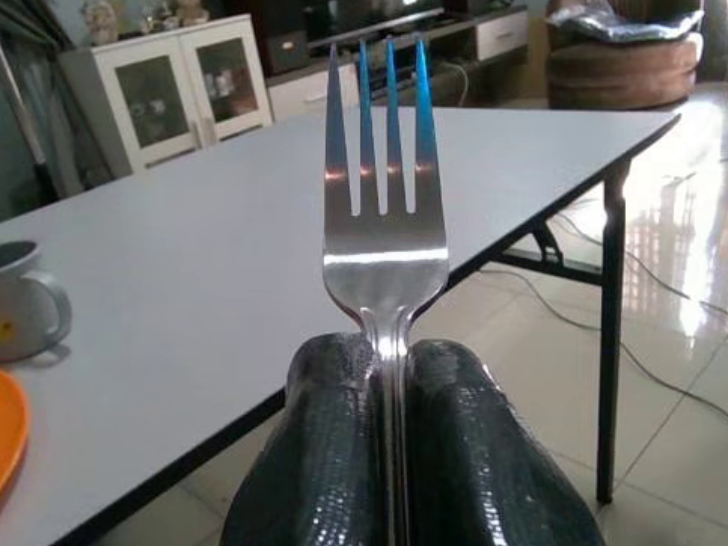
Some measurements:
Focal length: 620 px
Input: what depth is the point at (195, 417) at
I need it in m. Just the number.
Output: 0.370
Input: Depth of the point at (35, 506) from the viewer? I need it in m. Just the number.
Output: 0.318
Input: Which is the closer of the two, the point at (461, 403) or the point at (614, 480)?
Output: point at (461, 403)
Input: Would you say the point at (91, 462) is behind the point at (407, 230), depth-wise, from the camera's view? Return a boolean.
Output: True
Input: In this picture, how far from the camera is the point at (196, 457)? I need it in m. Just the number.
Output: 0.348
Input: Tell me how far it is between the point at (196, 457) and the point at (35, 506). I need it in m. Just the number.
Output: 0.087
